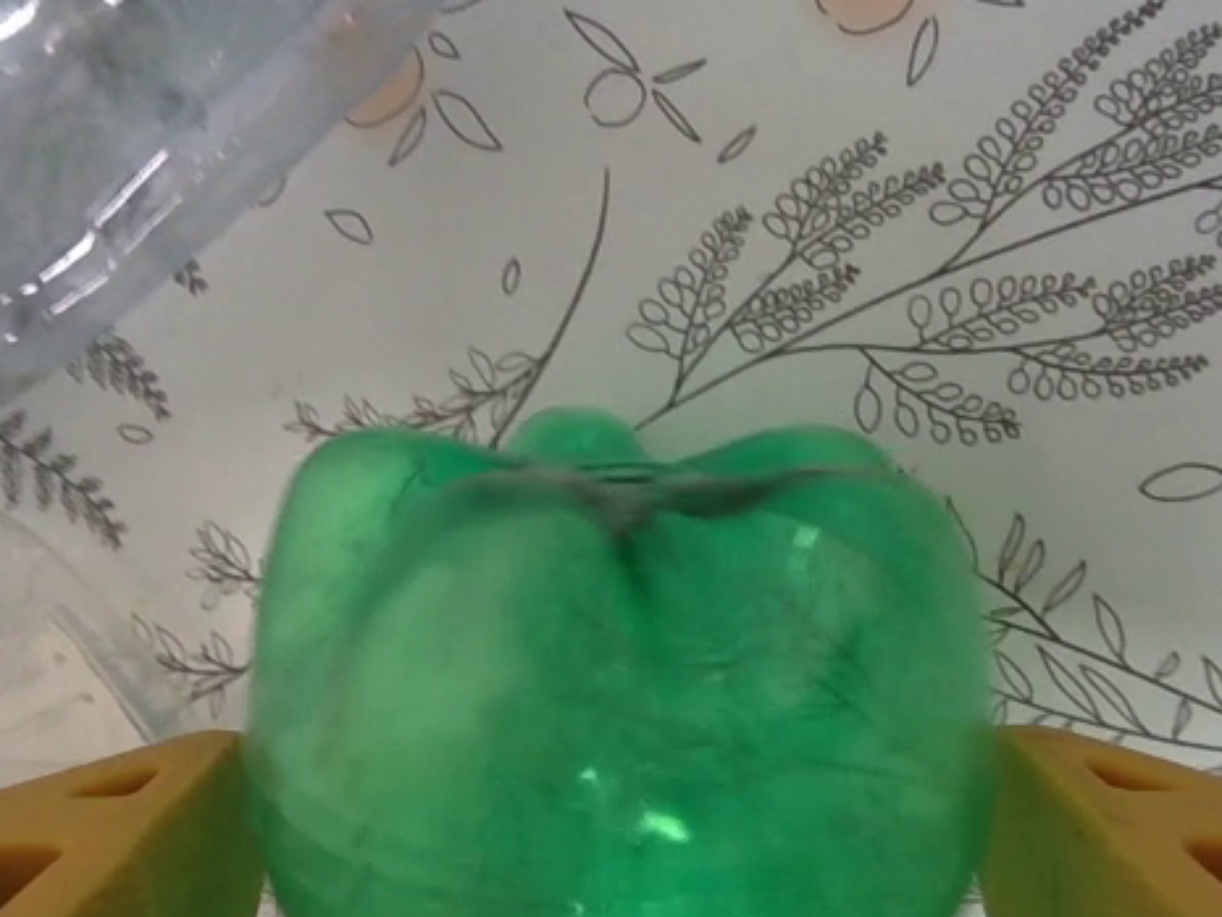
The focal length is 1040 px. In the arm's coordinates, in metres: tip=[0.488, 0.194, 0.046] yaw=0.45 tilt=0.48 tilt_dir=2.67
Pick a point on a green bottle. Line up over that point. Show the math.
Green bottle: pixel (621, 750)
Where the gripper would land: (621, 784)
Gap right in the image: about 0.007 m
Gap up in the image: about 0.011 m
Image right, in the arm's axes = (cos(yaw), sin(yaw)) = (cos(0.45), sin(0.45)) = (0.900, 0.435)
Image up, in the arm's axes = (-sin(yaw), cos(yaw)) = (-0.435, 0.900)
Move = gap right * image right + gap up * image up = 0.007 * (0.900, 0.435) + 0.011 * (-0.435, 0.900) = (0.002, 0.013) m
Target = tip + move = (0.488, 0.194) + (0.002, 0.013) = (0.490, 0.207) m
Distance to move = sqrt(0.002^2 + 0.013^2) = 0.013 m
Lined up already (within 0.02 m)? 0.013 < 0.02, so yes
